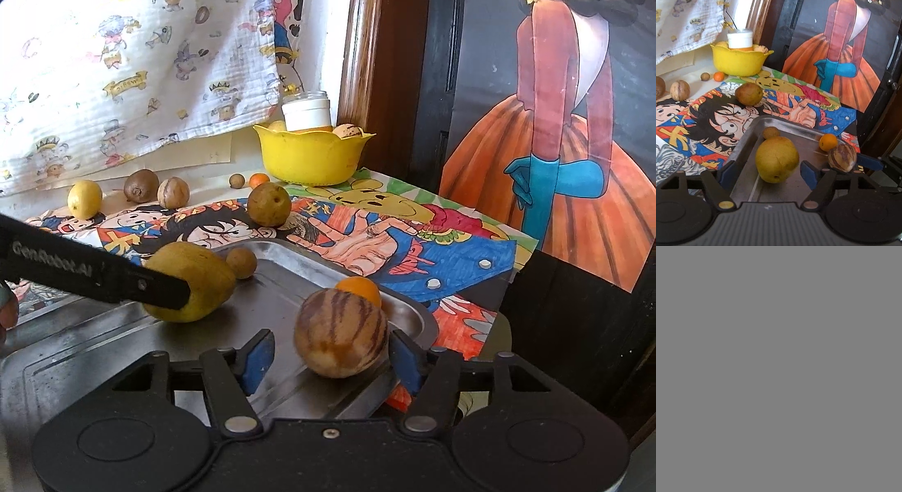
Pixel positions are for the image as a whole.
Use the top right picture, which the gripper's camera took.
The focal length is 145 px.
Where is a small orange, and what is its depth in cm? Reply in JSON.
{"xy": [828, 142], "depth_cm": 24.1}
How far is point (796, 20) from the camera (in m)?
0.608
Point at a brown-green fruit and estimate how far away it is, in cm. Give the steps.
Pixel: (749, 94)
Edges: (741, 103), (758, 84)
Span in the image = √((758 - 741)² + (103 - 84)²) = 25 px
Actual span ≈ 5.4 cm
Distance from the camera = focal length × actual span / span in the image = 145 × 5.4 / 25 = 31.3 cm
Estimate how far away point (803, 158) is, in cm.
23.0
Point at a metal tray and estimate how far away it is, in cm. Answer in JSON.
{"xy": [787, 124], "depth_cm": 28.1}
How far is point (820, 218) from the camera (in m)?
0.049
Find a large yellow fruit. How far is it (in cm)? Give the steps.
Pixel: (777, 159)
Edges: (759, 175), (793, 143)
Span in the image = √((793 - 759)² + (175 - 143)²) = 47 px
Actual span ≈ 5.5 cm
Distance from the camera = focal length × actual span / span in the image = 145 × 5.5 / 47 = 17.0 cm
